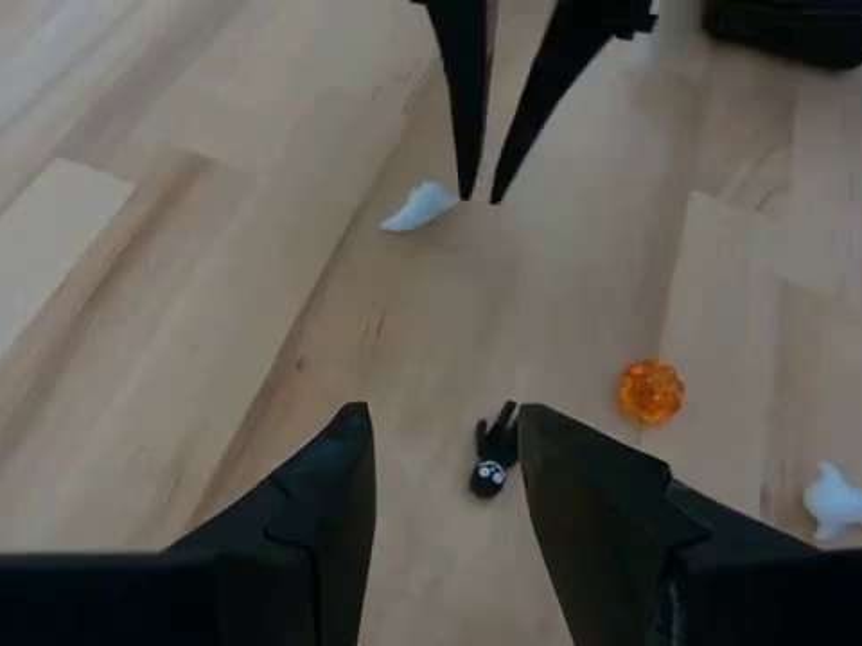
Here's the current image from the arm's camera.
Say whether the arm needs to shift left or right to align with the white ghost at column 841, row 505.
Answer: To line up with the white ghost at column 841, row 505, the gripper must shift right.
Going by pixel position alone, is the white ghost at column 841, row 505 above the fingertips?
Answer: No.
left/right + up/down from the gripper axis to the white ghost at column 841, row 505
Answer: To center the white ghost at column 841, row 505 on the tool axis, the gripper moves 145 millimeters to the right and 73 millimeters down.
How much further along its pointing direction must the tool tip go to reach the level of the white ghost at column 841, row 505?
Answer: The fingertips would come level with the white ghost at column 841, row 505 after a forward move of 75 millimeters.
